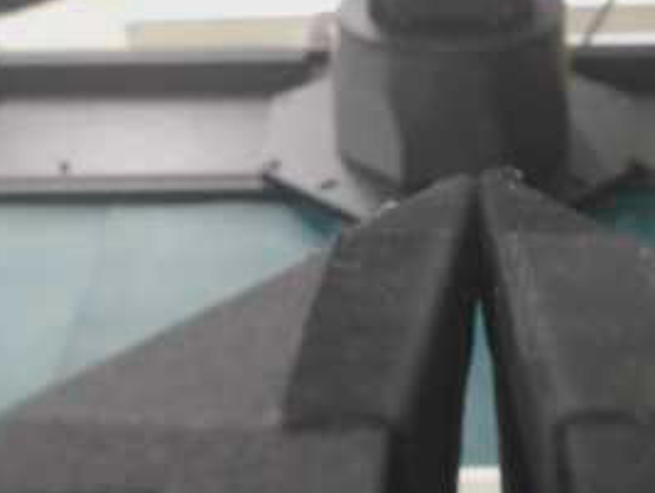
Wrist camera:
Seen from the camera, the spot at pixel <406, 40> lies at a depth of 75 centimetres.
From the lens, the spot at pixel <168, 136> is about 89 centimetres away.
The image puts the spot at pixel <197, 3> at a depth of 120 centimetres.
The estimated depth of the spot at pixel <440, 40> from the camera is 74 centimetres.
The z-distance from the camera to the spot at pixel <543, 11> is 77 centimetres.
